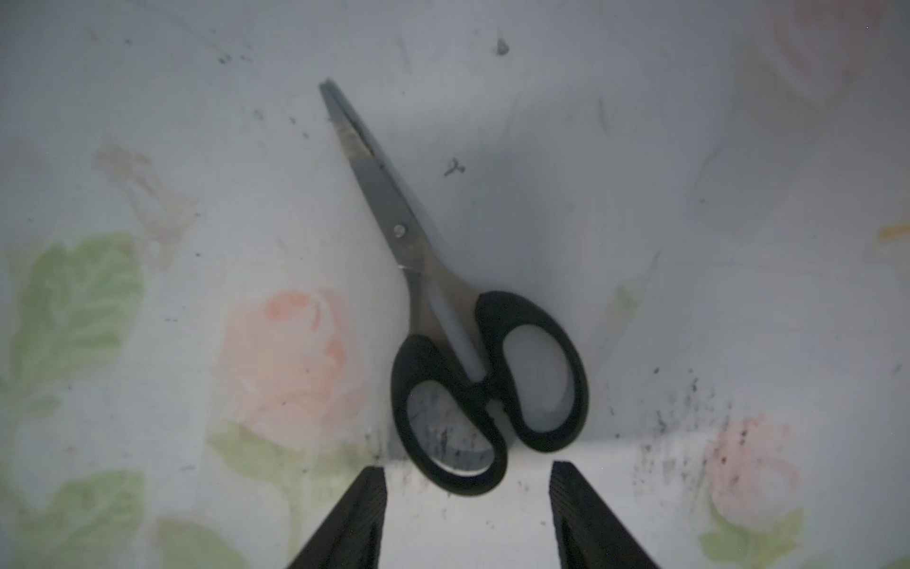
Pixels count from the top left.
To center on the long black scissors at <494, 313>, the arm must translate right.
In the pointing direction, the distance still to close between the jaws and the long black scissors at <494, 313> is 2 cm.
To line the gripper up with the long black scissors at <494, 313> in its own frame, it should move 1 cm to the right and 4 cm up.
